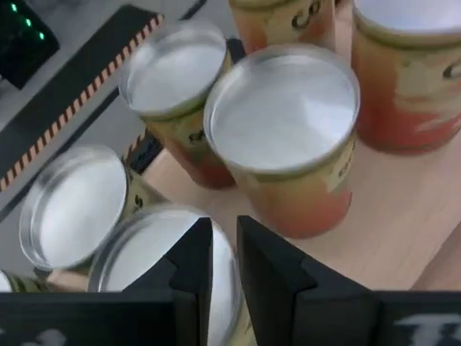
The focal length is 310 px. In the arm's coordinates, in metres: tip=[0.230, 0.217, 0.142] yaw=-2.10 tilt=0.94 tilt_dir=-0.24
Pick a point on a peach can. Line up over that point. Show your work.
Peach can: at (275, 22)
Spot straight below the gripper: (234, 243)
Gap right in the picture ≈ 0.033 m
Gap up in the picture ≈ 0.139 m
Picture right, in the arm's axes = (cos(yaw), sin(yaw)) = (cos(-2.10), sin(-2.10)) = (-0.505, -0.863)
Picture up, in the arm's axes = (-sin(yaw), cos(yaw)) = (0.863, -0.505)
Move = gap right * picture right + gap up * picture up = 0.033 * (-0.505, -0.863) + 0.139 * (0.863, -0.505) = (0.103, -0.099) m
New position = tip + move = (0.230, 0.217) + (0.103, -0.099) = (0.333, 0.118) m
Distance to move = sqrt(0.103^2 + (-0.099)^2) = 0.143 m
Lined up before moving (within 0.02 m)? 0.143 >= 0.02, so no
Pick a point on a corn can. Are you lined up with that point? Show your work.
Corn can: at (283, 149)
Spot straight below the gripper: (234, 243)
Gap right in the picture ≈ 0.025 m
Gap up in the picture ≈ 0.035 m
Picture right, in the arm's axes = (cos(yaw), sin(yaw)) = (cos(-2.10), sin(-2.10)) = (-0.505, -0.863)
Picture up, in the arm's axes = (-sin(yaw), cos(yaw)) = (0.863, -0.505)
Move = gap right * picture right + gap up * picture up = 0.025 * (-0.505, -0.863) + 0.035 * (0.863, -0.505) = (0.018, -0.039) m
New position = tip + move = (0.230, 0.217) + (0.018, -0.039) = (0.248, 0.178) m
Distance to move = sqrt(0.018^2 + (-0.039)^2) = 0.043 m
Lined up (within 0.02 m)? 0.043 >= 0.02, so no
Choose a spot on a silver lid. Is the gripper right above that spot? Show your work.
Silver lid: at (74, 202)
Spot straight below the gripper: (234, 243)
Gap right in the picture ≈ -0.084 m
Gap up in the picture ≈ 0.032 m
Picture right, in the arm's axes = (cos(yaw), sin(yaw)) = (cos(-2.10), sin(-2.10)) = (-0.505, -0.863)
Picture up, in the arm's axes = (-sin(yaw), cos(yaw)) = (0.863, -0.505)
Move = gap right * picture right + gap up * picture up = -0.084 * (-0.505, -0.863) + 0.032 * (0.863, -0.505) = (0.070, 0.056) m
New position = tip + move = (0.230, 0.217) + (0.070, 0.056) = (0.300, 0.273) m
Distance to move = sqrt(0.070^2 + 0.056^2) = 0.090 m
Lined up (within 0.02 m)? 0.090 >= 0.02, so no
